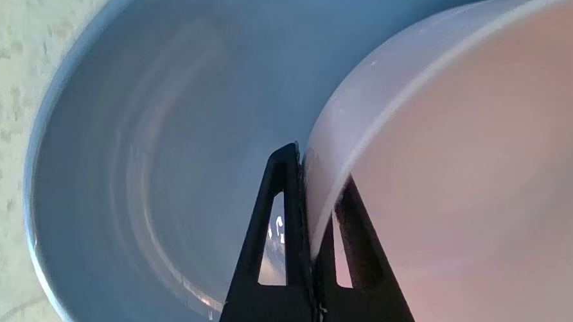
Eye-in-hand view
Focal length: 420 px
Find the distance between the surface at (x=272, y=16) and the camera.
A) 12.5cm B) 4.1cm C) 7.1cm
A) 12.5cm
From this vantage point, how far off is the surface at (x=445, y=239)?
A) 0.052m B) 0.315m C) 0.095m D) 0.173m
D) 0.173m
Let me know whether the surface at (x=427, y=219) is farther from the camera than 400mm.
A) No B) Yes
A) No
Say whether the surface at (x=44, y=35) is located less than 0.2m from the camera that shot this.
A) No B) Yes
B) Yes
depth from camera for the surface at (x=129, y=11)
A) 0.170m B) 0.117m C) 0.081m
B) 0.117m
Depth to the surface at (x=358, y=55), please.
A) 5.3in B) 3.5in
A) 5.3in
